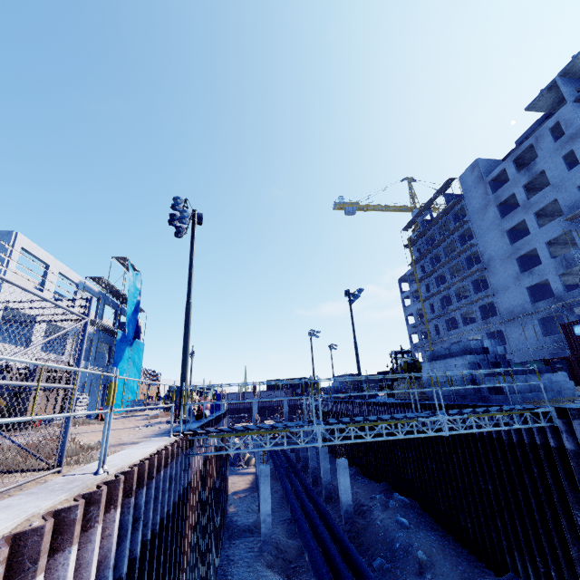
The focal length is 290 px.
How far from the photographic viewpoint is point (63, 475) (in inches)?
159

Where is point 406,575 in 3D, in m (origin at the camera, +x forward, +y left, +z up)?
(12.95, -5.20, -12.73)

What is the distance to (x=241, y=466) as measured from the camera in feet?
113

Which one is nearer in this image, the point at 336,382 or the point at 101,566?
the point at 101,566

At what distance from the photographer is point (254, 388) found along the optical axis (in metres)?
47.7

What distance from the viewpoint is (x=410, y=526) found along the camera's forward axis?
612 inches

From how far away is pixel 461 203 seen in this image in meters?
46.4

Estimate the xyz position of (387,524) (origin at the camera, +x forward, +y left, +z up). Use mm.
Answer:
(15945, -5357, -12881)

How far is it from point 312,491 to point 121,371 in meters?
21.7

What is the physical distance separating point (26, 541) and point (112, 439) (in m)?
7.04

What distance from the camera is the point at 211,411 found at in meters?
18.9

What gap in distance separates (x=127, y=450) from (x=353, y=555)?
42.1 feet

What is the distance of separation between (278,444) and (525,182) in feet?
137

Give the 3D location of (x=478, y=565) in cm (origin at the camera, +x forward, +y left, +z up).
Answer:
(1266, -821, -1205)

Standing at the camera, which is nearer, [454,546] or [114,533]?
[114,533]

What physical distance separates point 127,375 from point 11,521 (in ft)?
109

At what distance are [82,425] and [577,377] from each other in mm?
34835

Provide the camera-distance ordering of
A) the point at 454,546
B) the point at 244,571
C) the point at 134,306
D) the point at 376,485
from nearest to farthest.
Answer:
the point at 454,546 < the point at 244,571 < the point at 376,485 < the point at 134,306

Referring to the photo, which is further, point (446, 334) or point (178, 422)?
point (446, 334)

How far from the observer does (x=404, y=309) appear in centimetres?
6362

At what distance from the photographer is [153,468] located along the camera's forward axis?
201 inches

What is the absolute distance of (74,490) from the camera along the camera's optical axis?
3.30 m

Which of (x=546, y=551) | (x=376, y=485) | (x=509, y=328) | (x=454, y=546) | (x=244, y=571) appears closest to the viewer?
(x=546, y=551)
